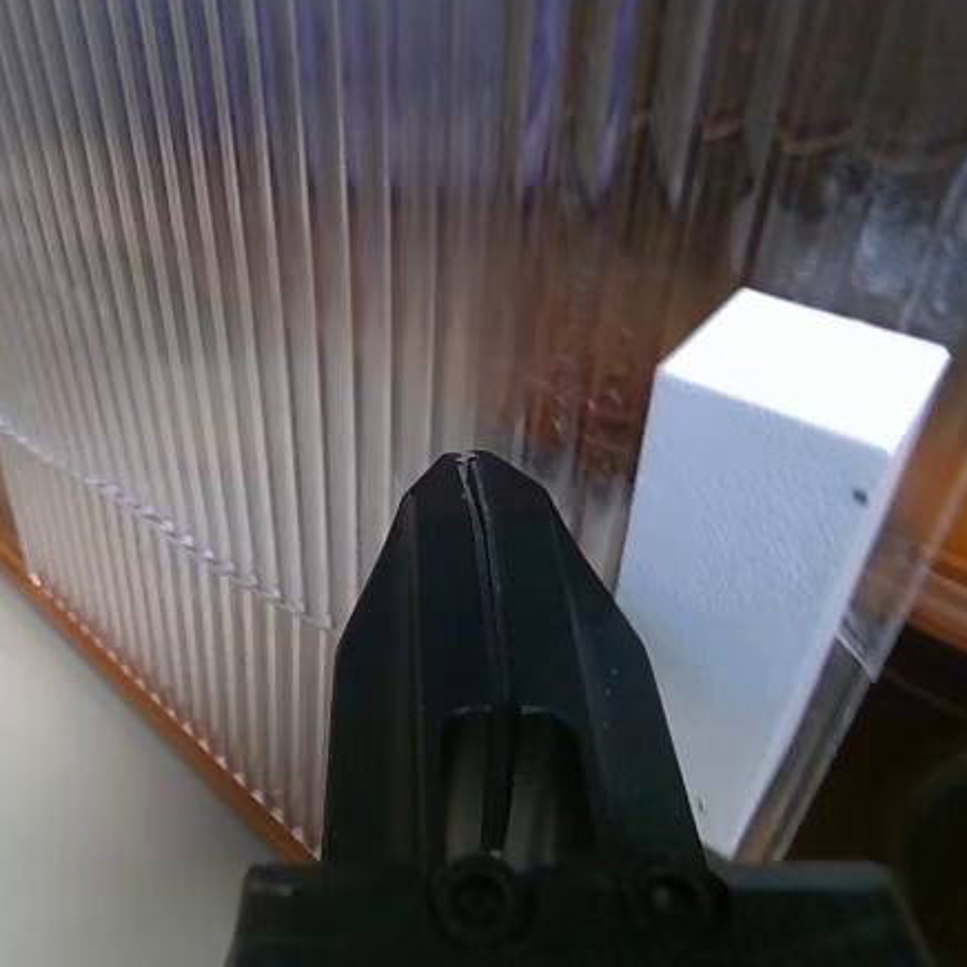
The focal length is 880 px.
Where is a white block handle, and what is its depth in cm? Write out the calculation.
Position in the image: (775, 546)
Edge pixels: (631, 516), (848, 605)
Span in the image = sqrt((848 - 631)**2 + (605 - 516)**2) = 235 px
Actual span ~ 2.2 cm
Distance from the camera = focal length * actual span / span in the image = 880 * 2.2 / 235 = 8.2 cm
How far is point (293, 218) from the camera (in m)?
0.121
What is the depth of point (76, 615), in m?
0.254
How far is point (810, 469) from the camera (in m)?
0.076
